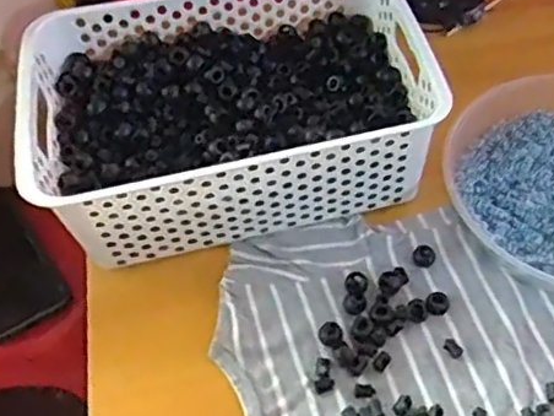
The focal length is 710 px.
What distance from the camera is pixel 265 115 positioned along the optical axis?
1.879 feet

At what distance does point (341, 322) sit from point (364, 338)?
0.071 feet

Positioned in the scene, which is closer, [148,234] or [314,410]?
[314,410]

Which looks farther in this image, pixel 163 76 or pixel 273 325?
pixel 163 76

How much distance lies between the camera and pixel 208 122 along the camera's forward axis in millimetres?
585

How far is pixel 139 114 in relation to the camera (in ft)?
1.960

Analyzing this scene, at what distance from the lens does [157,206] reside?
0.517 m

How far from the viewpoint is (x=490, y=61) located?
728mm

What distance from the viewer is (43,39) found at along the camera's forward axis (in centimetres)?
59.6

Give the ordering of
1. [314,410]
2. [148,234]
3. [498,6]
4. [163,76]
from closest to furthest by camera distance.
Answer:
[314,410], [148,234], [163,76], [498,6]

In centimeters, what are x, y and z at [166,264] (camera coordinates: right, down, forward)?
(-8.7, 4.5, 58.2)

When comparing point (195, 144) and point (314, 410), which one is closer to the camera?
point (314, 410)

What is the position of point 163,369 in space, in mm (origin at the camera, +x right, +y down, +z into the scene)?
(-81, 117, 532)

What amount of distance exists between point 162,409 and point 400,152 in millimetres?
250

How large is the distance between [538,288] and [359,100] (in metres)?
0.214

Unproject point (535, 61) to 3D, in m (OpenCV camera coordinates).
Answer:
(0.279, -0.158, 0.733)

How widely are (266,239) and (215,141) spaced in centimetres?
8.9

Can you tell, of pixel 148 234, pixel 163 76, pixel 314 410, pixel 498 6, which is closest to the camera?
pixel 314 410

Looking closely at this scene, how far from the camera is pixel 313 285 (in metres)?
0.552

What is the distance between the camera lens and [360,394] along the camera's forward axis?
499 millimetres

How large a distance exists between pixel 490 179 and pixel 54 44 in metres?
0.382

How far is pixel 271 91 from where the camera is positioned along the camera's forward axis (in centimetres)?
61.4

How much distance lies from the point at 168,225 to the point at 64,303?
180 mm
